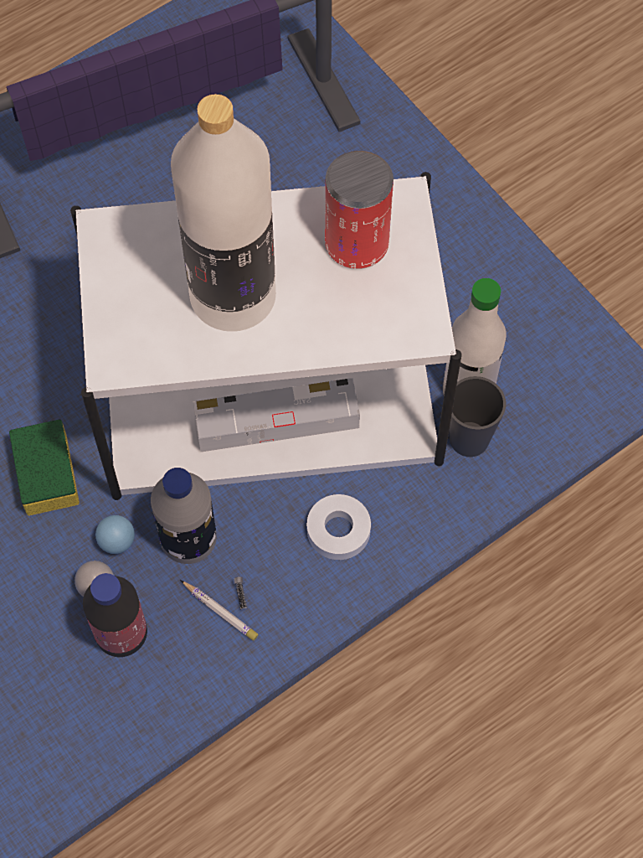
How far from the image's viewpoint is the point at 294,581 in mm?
1806

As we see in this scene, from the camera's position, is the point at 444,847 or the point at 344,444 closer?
the point at 344,444

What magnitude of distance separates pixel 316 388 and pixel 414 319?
0.766 feet

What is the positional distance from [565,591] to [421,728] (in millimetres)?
331

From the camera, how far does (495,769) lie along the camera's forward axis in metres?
2.535

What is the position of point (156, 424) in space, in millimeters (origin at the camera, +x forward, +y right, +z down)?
(1870, -189, -5)

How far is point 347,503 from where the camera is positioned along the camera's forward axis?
1825 millimetres

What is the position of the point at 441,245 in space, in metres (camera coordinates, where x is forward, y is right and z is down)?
(1.991, 0.147, -0.224)

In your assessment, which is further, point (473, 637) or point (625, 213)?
point (625, 213)

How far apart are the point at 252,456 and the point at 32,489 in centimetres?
24.9

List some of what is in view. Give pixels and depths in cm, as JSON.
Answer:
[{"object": "bottle", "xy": [225, 218], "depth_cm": 145.2}, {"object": "can", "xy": [357, 209], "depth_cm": 156.6}]

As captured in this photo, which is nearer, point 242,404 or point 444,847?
point 242,404

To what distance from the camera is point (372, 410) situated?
1.877 meters

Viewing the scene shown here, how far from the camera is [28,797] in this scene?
170.4cm

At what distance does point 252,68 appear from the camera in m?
1.977

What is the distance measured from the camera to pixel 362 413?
1876mm

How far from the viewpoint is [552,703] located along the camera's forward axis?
8.465 feet

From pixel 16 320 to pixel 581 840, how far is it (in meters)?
1.203
